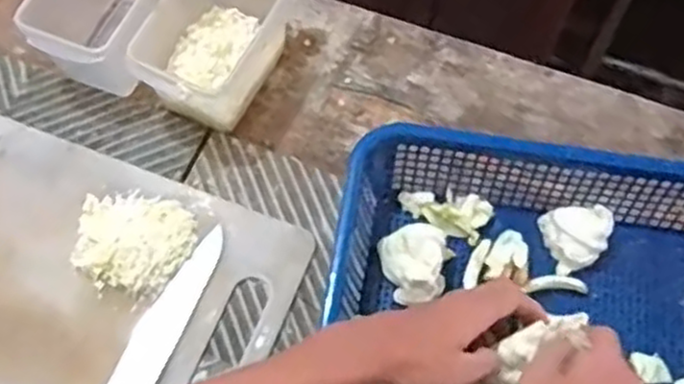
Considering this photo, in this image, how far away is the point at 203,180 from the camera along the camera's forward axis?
2.249ft

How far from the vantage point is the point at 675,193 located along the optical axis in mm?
611

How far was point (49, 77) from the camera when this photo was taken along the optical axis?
734 millimetres

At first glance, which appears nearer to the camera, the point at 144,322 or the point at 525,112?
the point at 144,322

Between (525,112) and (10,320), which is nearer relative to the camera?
(10,320)

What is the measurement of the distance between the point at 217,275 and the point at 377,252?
14.4 centimetres

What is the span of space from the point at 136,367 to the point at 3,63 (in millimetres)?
365

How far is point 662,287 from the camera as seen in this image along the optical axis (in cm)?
63.4

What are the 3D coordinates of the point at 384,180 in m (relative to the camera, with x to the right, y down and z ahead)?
(0.037, -0.011, 0.651)

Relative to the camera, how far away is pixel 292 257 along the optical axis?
0.652m

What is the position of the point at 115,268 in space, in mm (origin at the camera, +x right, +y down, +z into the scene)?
(-201, 68, 630)

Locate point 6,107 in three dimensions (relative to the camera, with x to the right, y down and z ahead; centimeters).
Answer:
(-34.7, -8.7, 72.8)

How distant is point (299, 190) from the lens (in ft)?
2.246

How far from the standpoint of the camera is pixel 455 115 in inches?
28.74

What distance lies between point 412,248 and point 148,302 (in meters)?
0.237

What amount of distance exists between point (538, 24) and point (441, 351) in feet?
3.767

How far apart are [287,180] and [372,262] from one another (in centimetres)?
11.8

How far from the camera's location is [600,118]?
0.717m

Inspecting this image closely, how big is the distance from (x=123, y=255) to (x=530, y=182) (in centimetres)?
36.2

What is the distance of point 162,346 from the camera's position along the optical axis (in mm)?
617
